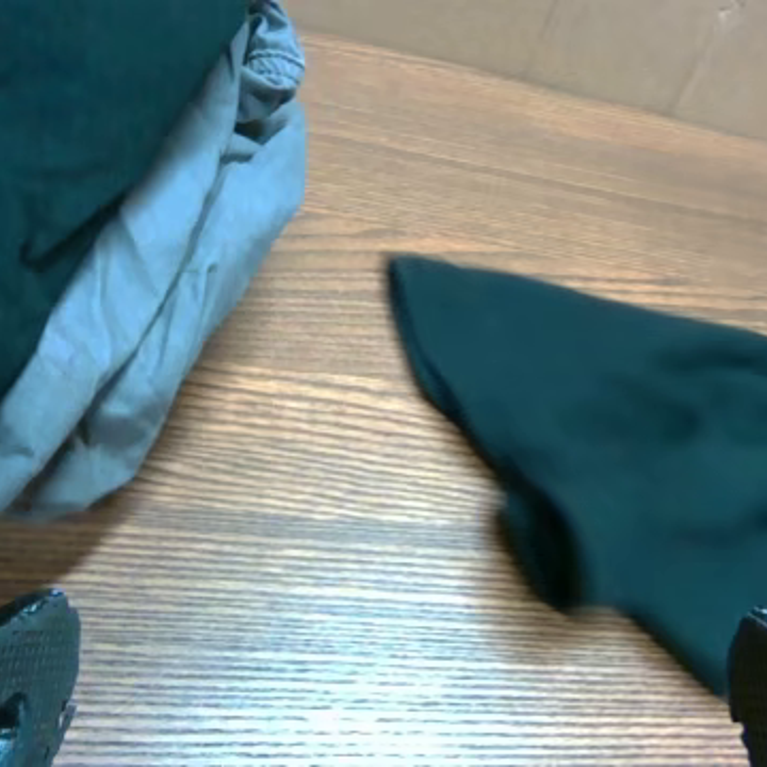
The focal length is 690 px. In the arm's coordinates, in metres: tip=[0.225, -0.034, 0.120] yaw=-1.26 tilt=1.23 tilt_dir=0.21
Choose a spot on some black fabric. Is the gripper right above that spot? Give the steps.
Black fabric: at (736, 480)
Going straight down, the gripper lands: below the picture
Gap right in the picture ~ 0.193 m
Gap up in the picture ~ 0.148 m
Picture right, in the arm's axes = (cos(yaw), sin(yaw)) = (cos(-1.26), sin(-1.26)) = (0.306, -0.952)
Picture up, in the arm's axes = (-sin(yaw), cos(yaw)) = (0.952, 0.306)
Move = gap right * picture right + gap up * picture up = 0.193 * (0.306, -0.952) + 0.148 * (0.952, 0.306) = (0.200, -0.138) m
New position = tip + move = (0.225, -0.034) + (0.200, -0.138) = (0.425, -0.172) m
Distance to move = sqrt(0.200**2 + (-0.138)**2) = 0.243 m
Lined up (within 0.02 m)? 0.243 >= 0.02, so no
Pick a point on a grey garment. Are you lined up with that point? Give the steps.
Grey garment: at (162, 278)
Going straight down, the gripper lands: below the picture
Gap right in the picture ~ -0.058 m
Gap up in the picture ~ 0.111 m
Picture right, in the arm's axes = (cos(yaw), sin(yaw)) = (cos(-1.26), sin(-1.26)) = (0.306, -0.952)
Picture up, in the arm's axes = (-sin(yaw), cos(yaw)) = (0.952, 0.306)
Move = gap right * picture right + gap up * picture up = -0.058 * (0.306, -0.952) + 0.111 * (0.952, 0.306) = (0.088, 0.089) m
New position = tip + move = (0.225, -0.034) + (0.088, 0.089) = (0.313, 0.055) m
Distance to move = sqrt(0.088**2 + 0.089**2) = 0.125 m
Lined up (within 0.02 m)? 0.125 >= 0.02, so no
